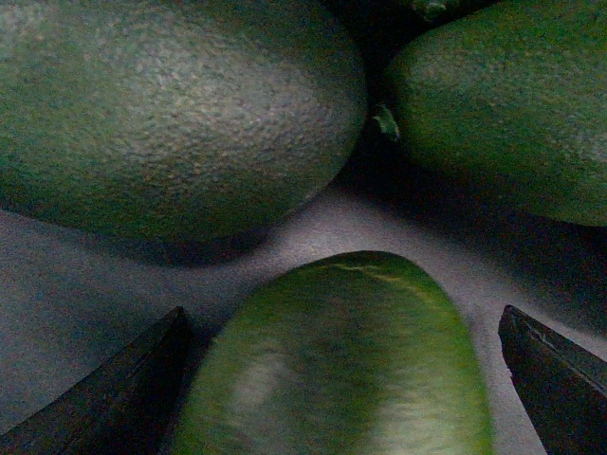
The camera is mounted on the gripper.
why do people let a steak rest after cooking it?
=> resting helps it hold on to its juices when you cut it.
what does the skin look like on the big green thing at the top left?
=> it's dark green with lots of little pale speckles and a slightly bumpy look.
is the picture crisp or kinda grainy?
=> it's pretty grainy and dim, with some soft focus.
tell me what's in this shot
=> a few dark green, rounded fruits or veggies that look like avocados sit on a greyish surface, with two dark gripper tips poking in at the bottom.
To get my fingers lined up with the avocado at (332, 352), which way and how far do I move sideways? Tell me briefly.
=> Something like 0.003 m left.
